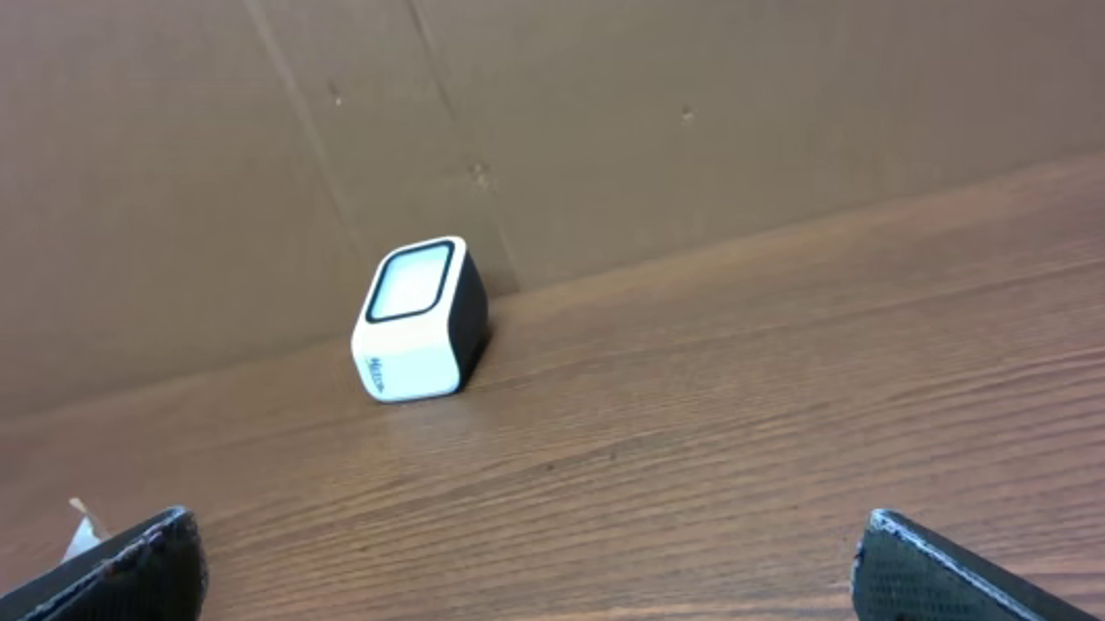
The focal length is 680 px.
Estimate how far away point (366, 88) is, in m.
0.608
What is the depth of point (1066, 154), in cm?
52.8
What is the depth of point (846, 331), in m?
0.428
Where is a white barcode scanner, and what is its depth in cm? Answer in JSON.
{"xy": [418, 333], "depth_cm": 51.5}
